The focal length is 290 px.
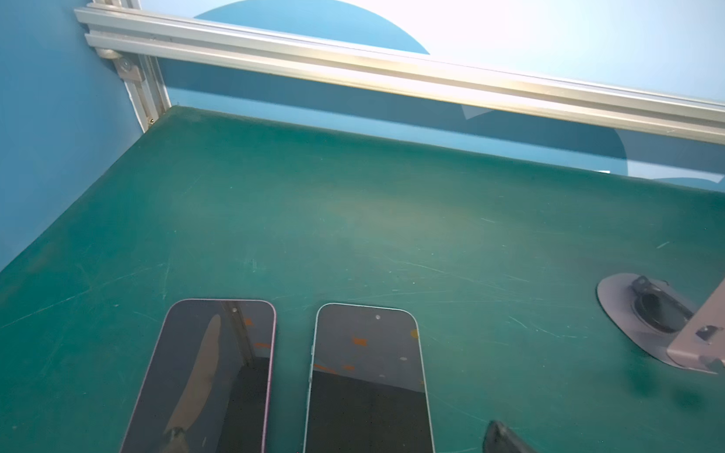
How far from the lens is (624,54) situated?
36.2 cm

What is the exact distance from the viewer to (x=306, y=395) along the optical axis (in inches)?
6.27

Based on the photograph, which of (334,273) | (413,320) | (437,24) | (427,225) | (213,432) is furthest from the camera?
(437,24)

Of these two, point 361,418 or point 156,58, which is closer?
point 361,418

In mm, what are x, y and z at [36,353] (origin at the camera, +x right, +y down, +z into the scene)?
(-196, 70, 150)

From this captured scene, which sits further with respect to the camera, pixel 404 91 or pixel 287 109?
pixel 287 109

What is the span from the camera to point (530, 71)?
364mm

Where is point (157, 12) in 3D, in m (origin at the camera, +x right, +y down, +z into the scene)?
(-0.217, -0.208, 0.321)

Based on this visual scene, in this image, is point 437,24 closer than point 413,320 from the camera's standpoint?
No

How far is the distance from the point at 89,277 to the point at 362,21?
34.1 cm

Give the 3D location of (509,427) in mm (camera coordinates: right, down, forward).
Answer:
(89, 114, 173)

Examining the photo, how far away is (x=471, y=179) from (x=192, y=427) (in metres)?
0.348

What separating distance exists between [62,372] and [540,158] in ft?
1.685

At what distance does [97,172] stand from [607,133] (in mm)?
582

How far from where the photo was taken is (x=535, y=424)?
17.8 centimetres

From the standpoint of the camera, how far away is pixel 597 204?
373mm

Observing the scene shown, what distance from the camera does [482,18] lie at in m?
0.344

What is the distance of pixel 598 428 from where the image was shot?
0.184 meters

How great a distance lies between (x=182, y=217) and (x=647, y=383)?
376mm

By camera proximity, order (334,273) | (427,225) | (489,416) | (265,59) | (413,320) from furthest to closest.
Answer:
1. (265,59)
2. (427,225)
3. (334,273)
4. (413,320)
5. (489,416)

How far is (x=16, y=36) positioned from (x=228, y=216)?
0.210m

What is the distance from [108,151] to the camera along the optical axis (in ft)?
1.027

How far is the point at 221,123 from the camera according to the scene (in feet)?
1.207
